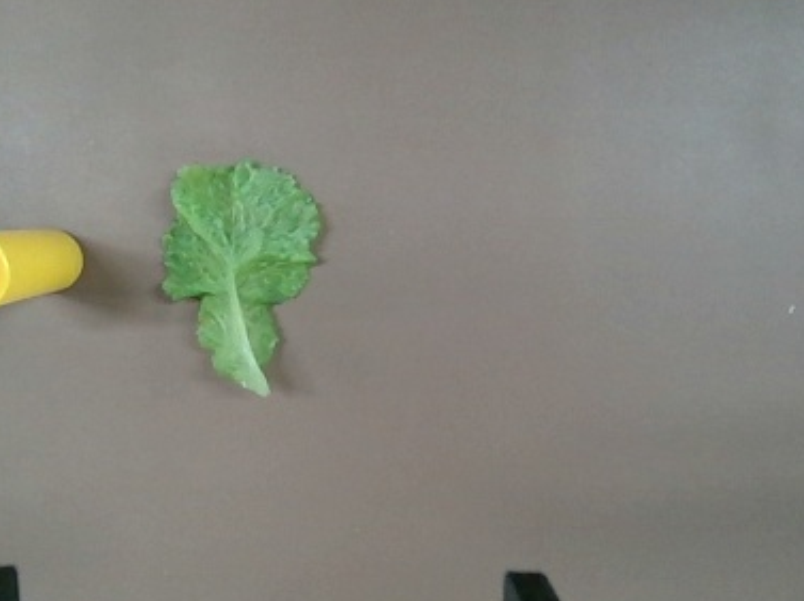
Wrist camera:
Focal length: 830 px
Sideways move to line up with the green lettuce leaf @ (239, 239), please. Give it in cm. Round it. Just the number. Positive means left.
5
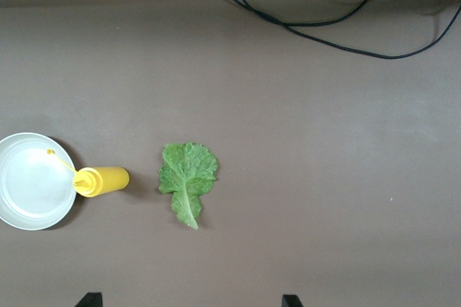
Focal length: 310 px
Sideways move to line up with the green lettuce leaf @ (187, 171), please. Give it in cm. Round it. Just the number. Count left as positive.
4
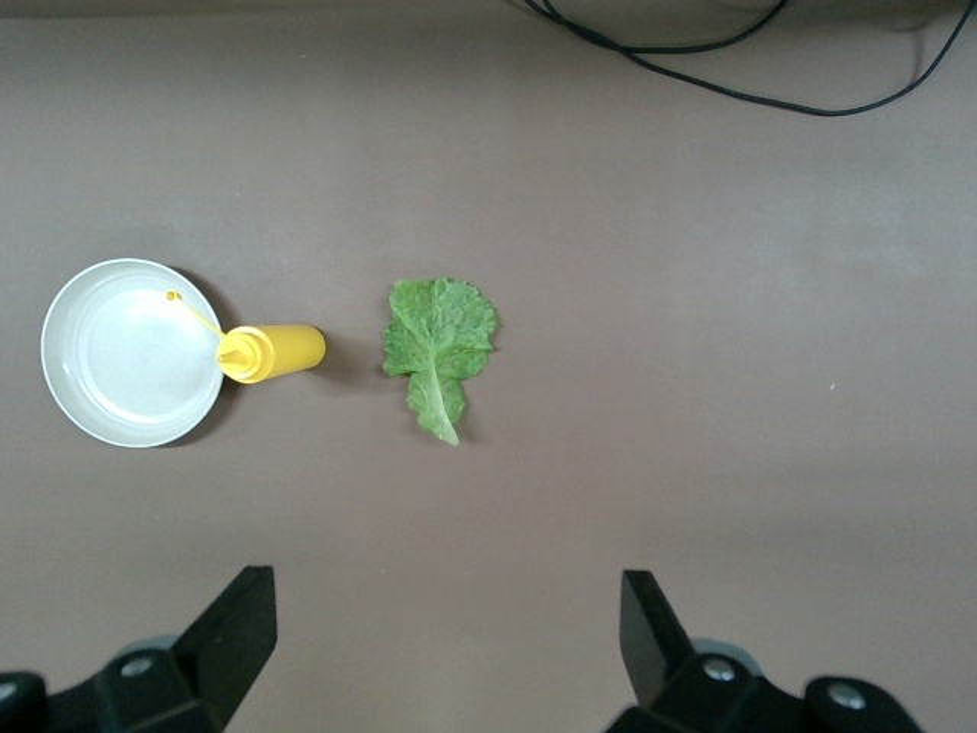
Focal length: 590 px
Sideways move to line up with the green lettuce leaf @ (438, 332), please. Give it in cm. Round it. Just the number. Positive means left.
4
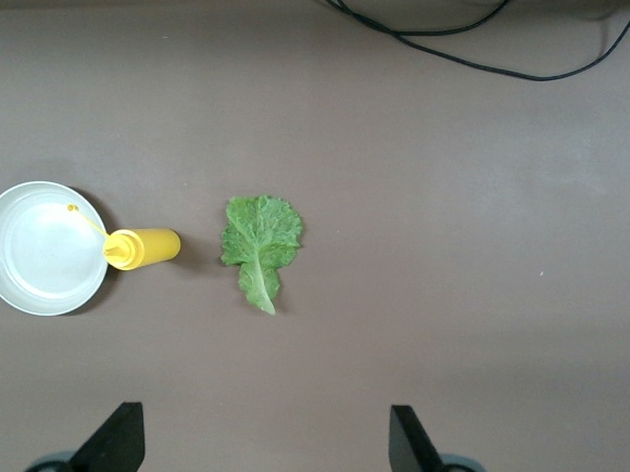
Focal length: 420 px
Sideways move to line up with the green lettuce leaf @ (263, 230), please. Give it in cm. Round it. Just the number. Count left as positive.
3
